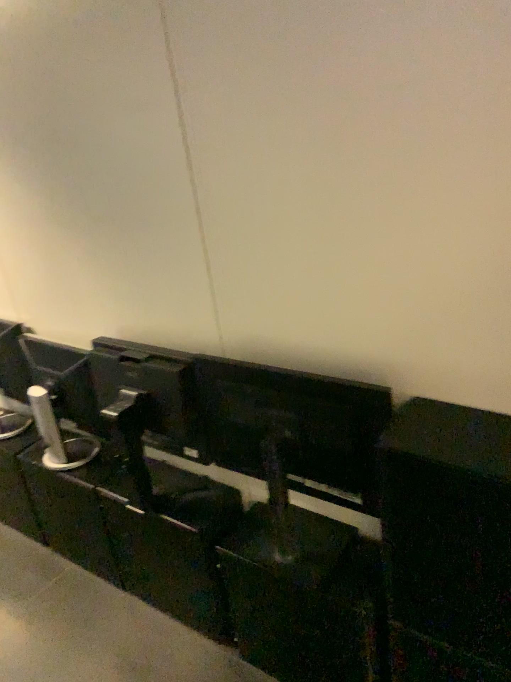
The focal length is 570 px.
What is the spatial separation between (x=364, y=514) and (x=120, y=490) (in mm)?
787

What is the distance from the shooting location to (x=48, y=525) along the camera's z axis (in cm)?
234

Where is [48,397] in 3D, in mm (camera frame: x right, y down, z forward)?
(-726, 223, 1995)

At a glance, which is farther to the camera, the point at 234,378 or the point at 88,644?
the point at 88,644

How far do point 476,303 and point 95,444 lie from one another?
1.54 metres

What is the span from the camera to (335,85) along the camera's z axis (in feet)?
3.59

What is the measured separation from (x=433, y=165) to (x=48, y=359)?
149cm

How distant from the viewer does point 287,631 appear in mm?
1539

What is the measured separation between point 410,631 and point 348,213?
942mm

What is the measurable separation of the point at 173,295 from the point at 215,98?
56 cm

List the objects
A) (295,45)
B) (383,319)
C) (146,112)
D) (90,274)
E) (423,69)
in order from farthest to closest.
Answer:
1. (90,274)
2. (146,112)
3. (383,319)
4. (295,45)
5. (423,69)

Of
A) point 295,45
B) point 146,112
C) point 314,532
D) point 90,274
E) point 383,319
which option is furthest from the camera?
point 90,274

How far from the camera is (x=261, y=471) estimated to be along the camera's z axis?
1496 mm

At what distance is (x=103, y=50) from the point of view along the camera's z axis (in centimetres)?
141

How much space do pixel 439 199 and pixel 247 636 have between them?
4.60 ft

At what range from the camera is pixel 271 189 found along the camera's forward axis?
4.19ft

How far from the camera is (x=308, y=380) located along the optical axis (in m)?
1.39

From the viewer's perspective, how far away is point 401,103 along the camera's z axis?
1036 millimetres

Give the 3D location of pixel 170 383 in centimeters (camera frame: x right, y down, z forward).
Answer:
(-24, 14, 159)

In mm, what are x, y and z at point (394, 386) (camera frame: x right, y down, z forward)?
(319, 120, 1294)

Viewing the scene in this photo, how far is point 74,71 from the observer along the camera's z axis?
58.9 inches

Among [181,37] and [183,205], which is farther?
[183,205]

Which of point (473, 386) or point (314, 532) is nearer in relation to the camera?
point (473, 386)
